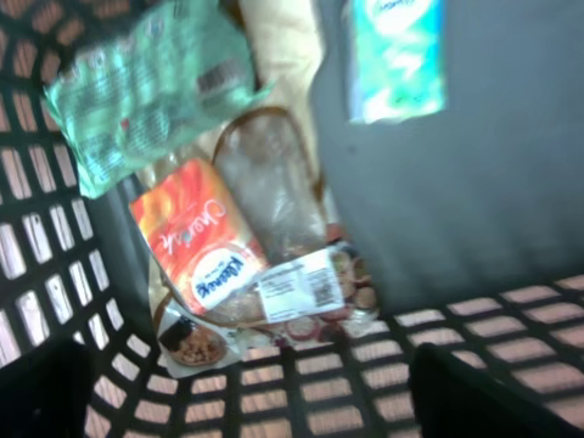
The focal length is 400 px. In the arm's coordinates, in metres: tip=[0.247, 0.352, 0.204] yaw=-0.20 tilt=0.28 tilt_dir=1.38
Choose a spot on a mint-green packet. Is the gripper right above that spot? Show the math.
Mint-green packet: pixel (152, 86)
Spot straight below the gripper: (246, 243)
Error right in the picture ≈ -0.053 m
Error up in the picture ≈ 0.083 m
Picture right, in the arm's axes = (cos(yaw), sin(yaw)) = (cos(-0.20), sin(-0.20)) = (0.980, -0.199)
Picture up, in the arm's axes = (-sin(yaw), cos(yaw)) = (0.199, 0.980)
Move = error right × picture right + error up × picture up = -0.053 × (0.980, -0.199) + 0.083 × (0.199, 0.980) = (-0.035, 0.092) m
Target = tip + move = (0.247, 0.352) + (-0.035, 0.092) = (0.212, 0.444) m
Length of the move = √((-0.035)² + 0.092²) = 0.098 m
Lined up (within 0.02 m)? 0.098 ≥ 0.02, so no
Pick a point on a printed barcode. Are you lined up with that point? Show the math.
Printed barcode: pixel (225, 72)
Spot straight below the gripper: (246, 243)
Error right in the picture ≈ -0.012 m
Error up in the picture ≈ 0.089 m
Picture right, in the arm's axes = (cos(yaw), sin(yaw)) = (cos(-0.20), sin(-0.20)) = (0.980, -0.199)
Picture up, in the arm's axes = (-sin(yaw), cos(yaw)) = (0.199, 0.980)
Move = error right × picture right + error up × picture up = -0.012 × (0.980, -0.199) + 0.089 × (0.199, 0.980) = (0.006, 0.090) m
Target = tip + move = (0.247, 0.352) + (0.006, 0.090) = (0.253, 0.442) m
Length of the move = √(0.006² + 0.090²) = 0.090 m
Lined up (within 0.02 m)? 0.090 ≥ 0.02, so no
